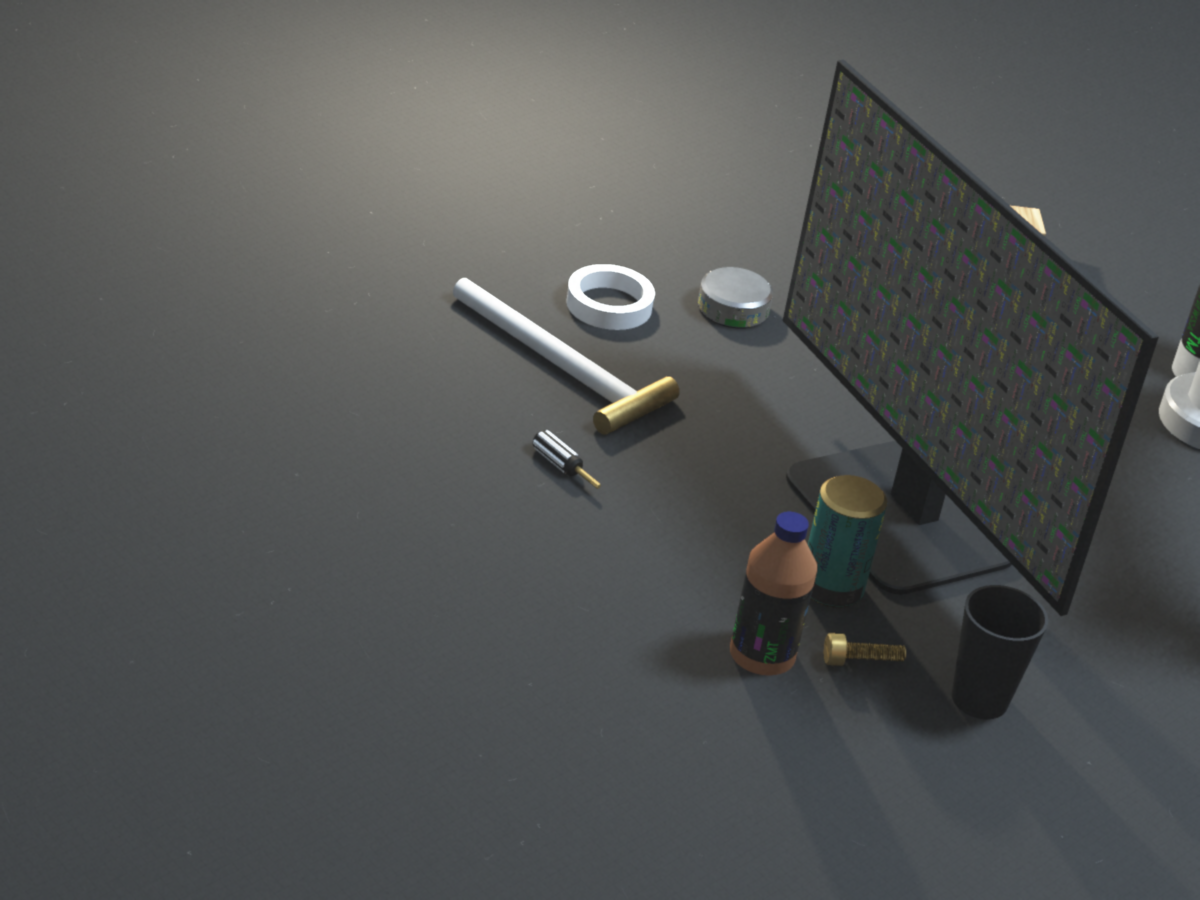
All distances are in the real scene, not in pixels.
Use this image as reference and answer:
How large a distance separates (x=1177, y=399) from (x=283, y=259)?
1036mm

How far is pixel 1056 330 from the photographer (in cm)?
212.6

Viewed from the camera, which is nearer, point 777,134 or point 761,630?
point 761,630

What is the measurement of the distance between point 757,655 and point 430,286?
2.310 ft

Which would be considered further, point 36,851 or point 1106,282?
point 1106,282

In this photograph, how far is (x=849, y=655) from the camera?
2219 millimetres

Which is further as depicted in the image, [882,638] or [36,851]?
[882,638]

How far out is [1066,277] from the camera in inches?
82.64

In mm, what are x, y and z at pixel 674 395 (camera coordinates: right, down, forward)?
(82, -60, 2530)

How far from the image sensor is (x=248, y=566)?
2231 mm

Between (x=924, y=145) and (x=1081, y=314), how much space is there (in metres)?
0.270

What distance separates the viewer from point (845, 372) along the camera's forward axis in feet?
8.067

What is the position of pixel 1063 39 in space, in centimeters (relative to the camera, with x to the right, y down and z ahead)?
(68.7, -60.9, 342.3)

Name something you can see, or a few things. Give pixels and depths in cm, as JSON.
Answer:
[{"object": "cup", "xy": [995, 648], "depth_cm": 212.7}, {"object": "hammer", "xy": [572, 362], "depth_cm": 254.3}]

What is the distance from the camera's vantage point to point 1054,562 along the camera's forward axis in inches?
86.37

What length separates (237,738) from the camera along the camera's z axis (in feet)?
6.705

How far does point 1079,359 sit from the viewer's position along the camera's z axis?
6.903ft

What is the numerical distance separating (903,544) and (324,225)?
32.40 inches
